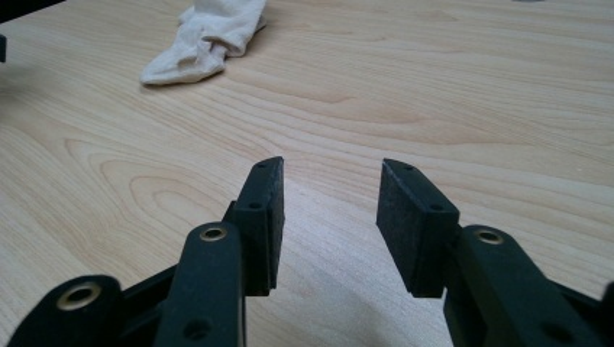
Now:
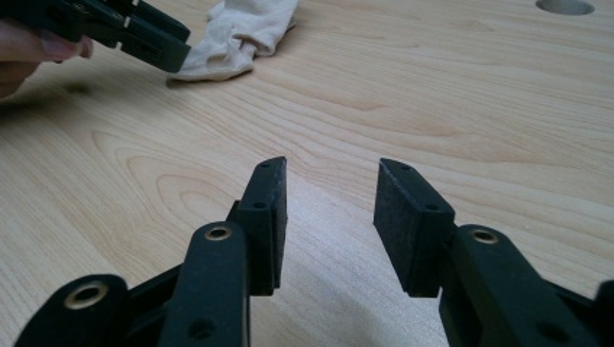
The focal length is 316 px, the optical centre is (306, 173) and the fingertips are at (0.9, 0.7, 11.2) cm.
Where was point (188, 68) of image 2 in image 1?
[160, 72]
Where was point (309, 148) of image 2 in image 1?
[278, 142]
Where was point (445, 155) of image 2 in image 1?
[409, 140]
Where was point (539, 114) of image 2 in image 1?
[498, 97]
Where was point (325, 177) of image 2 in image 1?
[293, 168]
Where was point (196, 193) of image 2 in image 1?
[168, 192]
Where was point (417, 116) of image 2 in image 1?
[383, 105]
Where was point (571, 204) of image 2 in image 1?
[526, 179]
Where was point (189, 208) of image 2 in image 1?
[162, 206]
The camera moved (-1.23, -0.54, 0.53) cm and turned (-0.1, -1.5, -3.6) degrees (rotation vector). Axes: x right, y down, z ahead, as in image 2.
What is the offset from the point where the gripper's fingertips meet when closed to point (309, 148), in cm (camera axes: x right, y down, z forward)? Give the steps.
Match in image 1: (278, 142)
Lens distortion: small
With the camera's turn undone = (278, 142) rotated by (0.1, 1.5, 3.6) degrees = (288, 140)
Parallax in x = 288 - 309 = -21 px
Pixels from centre = 288 - 306 = -18 px
Depth = (focal length * move right - pixels from centre * move ahead) / parallax = (316 * (-1.23) - (-18) * 0.53) / (-21) = (-388.68 - (-9.54)) / (-21) = -379.14 / (-21) = 18.1 cm
Right of the camera = (x - centre x) * depth / focal length = (309 - 306) * 18.1 / 316 = 0.2 cm
Down from the camera = (y - centre y) * depth / focal length = (148 - 173) * 18.1 / 316 = -1.4 cm
Offset = (right, down, depth) - fingertips = (0.2, -1.4, 18.1) - (0.9, 0.7, 11.2) = (-0.7, -2.1, 6.9) cm
Between the fingers? no
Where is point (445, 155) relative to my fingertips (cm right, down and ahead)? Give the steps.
Match in image 1: (409, 140)
Lens distortion: small
With the camera's turn undone = (409, 140) rotated by (0.1, 1.5, 3.6) degrees = (420, 146)
Parallax in x = 420 - 445 = -25 px
Pixels from centre = 420 - 306 = 114 px
Depth = (focal length * move right - pixels from centre * move ahead) / parallax = (316 * (-1.23) - 114 * 0.53) / (-25) = (-388.68 - 60.42) / (-25) = -449.1 / (-25) = 18.0 cm
Right of the camera = (x - centre x) * depth / focal length = (445 - 306) * 18.0 / 316 = 7.9 cm
Down from the camera = (y - centre y) * depth / focal length = (155 - 173) * 18.0 / 316 = -1.0 cm
Offset = (right, down, depth) - fingertips = (7.9, -1.0, 18.0) - (0.9, 0.7, 11.2) = (7.0, -1.7, 6.8) cm
Between the fingers? no
